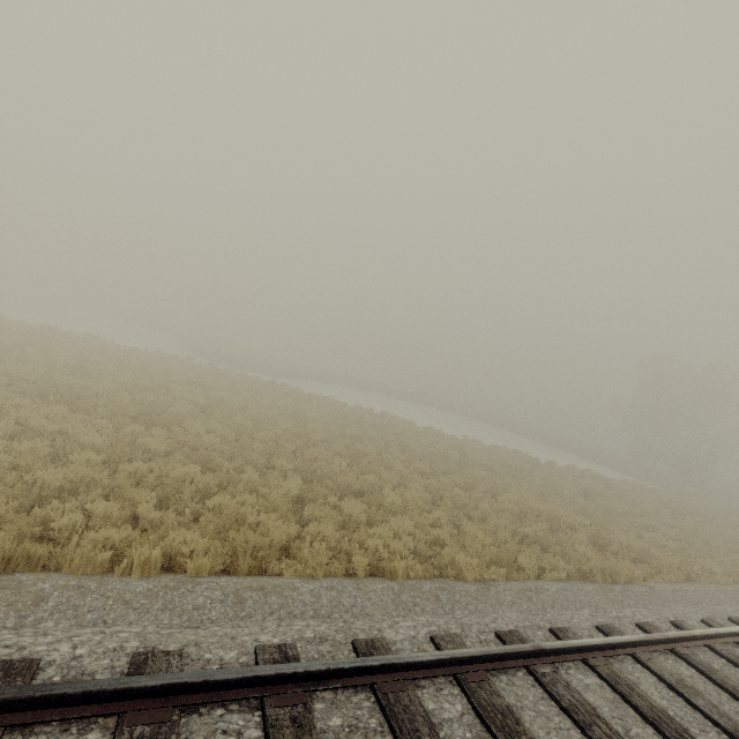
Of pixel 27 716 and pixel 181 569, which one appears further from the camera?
pixel 181 569

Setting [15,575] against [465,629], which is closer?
[15,575]

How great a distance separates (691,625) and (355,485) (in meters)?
7.14

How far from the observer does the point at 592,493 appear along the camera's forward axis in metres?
18.6

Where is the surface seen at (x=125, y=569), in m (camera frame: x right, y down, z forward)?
(-3.09, 2.53, 4.67)

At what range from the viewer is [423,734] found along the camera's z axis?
3275 millimetres

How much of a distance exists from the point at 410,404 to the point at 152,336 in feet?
104

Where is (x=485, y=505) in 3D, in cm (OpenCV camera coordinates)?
(356, 417, 1134)

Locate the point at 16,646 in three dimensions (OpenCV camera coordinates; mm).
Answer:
(-2980, 2336, 3121)

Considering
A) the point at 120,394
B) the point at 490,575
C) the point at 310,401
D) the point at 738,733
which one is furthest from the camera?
the point at 310,401

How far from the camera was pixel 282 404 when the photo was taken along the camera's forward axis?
1997cm

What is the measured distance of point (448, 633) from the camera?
4789 millimetres

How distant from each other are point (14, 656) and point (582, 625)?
7149mm

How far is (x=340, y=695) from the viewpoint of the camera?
3486mm

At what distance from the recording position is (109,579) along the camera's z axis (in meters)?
4.35

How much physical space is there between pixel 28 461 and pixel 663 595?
13.2 meters

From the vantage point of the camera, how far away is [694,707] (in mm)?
4691

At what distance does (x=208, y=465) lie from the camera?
28.8 ft

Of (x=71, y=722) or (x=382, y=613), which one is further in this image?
(x=382, y=613)

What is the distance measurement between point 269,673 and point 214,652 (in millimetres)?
697

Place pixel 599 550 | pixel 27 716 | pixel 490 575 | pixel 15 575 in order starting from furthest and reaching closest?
pixel 599 550 → pixel 490 575 → pixel 15 575 → pixel 27 716
